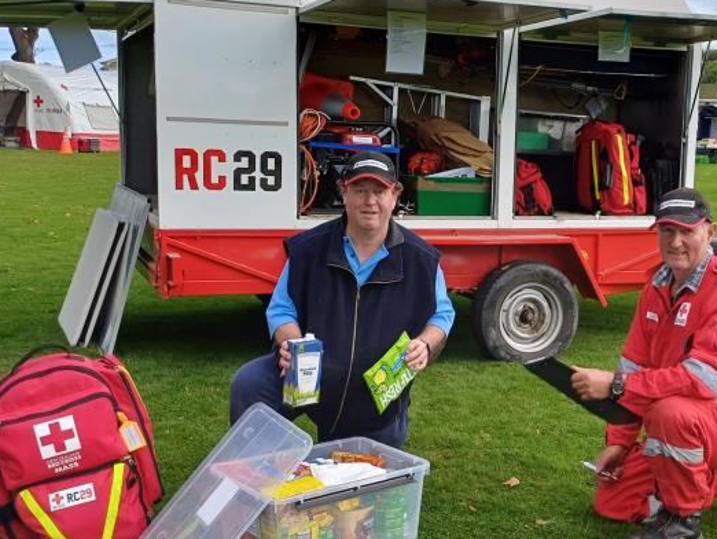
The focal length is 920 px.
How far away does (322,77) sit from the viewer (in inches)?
263

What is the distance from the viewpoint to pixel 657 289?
3.61 m

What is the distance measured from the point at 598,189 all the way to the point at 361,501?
4.04 m

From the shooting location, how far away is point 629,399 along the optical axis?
3.35 metres

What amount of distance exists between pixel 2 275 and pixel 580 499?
6.82 meters

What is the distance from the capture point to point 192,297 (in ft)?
26.7

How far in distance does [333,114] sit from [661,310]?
3.38 m

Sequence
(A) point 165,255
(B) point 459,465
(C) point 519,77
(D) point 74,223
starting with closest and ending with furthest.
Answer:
1. (B) point 459,465
2. (A) point 165,255
3. (C) point 519,77
4. (D) point 74,223

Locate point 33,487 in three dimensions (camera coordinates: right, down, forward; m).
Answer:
(-1.16, 0.77, 3.26)

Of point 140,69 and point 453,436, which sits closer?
point 453,436

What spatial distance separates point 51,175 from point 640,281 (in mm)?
16155

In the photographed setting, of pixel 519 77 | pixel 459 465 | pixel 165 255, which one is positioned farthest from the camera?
pixel 519 77

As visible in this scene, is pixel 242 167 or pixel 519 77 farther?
pixel 519 77

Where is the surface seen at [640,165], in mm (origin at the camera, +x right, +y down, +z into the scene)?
(2172, -798, 7156)

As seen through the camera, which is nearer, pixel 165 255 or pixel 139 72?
pixel 165 255

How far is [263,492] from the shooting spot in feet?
10.2

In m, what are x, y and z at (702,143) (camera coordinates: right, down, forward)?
(11.98, -4.38, 32.43)

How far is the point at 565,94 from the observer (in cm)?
771

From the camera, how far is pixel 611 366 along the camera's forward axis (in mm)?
6239

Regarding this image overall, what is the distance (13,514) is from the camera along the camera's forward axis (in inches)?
130

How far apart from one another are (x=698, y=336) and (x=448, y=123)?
3.74 metres

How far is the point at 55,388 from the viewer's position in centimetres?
340

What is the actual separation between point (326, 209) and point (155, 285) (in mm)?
1283
